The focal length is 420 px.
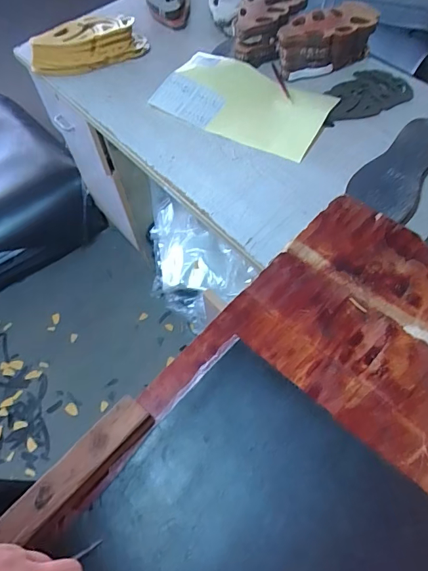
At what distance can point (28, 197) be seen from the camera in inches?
58.54

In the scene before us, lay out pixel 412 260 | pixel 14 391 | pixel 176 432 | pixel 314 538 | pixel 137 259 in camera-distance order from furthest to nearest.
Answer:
1. pixel 137 259
2. pixel 14 391
3. pixel 412 260
4. pixel 176 432
5. pixel 314 538

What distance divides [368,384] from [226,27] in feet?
2.897

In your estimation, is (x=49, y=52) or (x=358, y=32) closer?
(x=358, y=32)

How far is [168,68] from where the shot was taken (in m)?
0.957

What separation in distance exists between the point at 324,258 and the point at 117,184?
0.817 m

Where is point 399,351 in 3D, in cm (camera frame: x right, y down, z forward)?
(19.3, 6.8, 43.7)

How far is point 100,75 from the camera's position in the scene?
975mm

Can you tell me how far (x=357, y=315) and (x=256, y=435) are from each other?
171 mm

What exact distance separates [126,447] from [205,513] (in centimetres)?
9.2

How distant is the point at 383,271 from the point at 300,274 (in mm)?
96

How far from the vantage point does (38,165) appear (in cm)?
154.1

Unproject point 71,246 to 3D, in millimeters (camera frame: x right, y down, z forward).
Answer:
(-541, -151, 1597)

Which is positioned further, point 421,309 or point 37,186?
point 37,186

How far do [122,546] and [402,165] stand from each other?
69.3 cm

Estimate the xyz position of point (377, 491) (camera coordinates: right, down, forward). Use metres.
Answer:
(0.144, 0.181, 0.374)

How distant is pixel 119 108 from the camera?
2.999 feet

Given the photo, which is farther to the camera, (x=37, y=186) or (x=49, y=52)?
(x=37, y=186)

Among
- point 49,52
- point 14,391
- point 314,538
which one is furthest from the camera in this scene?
point 14,391

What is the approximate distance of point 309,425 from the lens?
1.339 ft

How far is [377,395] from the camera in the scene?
416 mm

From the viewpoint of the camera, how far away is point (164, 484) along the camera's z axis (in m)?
0.396

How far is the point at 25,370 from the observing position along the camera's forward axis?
143.2 centimetres
